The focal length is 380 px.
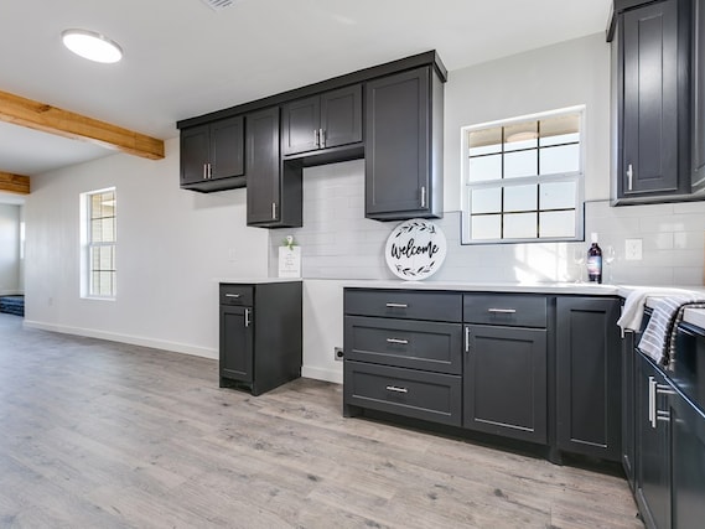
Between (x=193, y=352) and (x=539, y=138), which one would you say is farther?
(x=193, y=352)

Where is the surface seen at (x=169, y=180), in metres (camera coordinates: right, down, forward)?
(-2.26, -1.04, 4.63)

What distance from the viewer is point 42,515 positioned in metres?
1.54

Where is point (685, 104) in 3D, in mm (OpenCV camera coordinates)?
(1692, -813, 1951)

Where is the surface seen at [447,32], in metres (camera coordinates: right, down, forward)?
(0.62, -1.52, 2.49)

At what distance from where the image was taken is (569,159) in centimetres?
263

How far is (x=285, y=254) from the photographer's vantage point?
3.72 metres

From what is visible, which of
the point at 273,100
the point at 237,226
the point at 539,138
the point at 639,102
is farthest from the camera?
the point at 237,226

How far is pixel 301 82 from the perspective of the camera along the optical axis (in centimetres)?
316

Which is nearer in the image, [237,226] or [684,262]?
[684,262]

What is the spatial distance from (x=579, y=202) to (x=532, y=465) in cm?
166

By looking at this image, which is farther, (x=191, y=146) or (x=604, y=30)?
(x=191, y=146)

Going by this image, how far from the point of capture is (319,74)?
304 cm

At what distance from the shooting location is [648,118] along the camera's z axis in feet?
6.77

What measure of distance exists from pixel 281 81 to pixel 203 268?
227 centimetres

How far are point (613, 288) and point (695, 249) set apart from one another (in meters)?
0.78

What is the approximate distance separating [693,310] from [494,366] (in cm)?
119

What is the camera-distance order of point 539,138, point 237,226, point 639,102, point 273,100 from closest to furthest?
point 639,102 → point 539,138 → point 273,100 → point 237,226

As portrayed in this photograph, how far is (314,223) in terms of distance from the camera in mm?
3561

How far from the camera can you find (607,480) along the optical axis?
6.11ft

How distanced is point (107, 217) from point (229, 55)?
13.3 feet

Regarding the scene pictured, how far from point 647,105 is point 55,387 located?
4.65m

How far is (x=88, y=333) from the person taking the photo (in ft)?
18.0
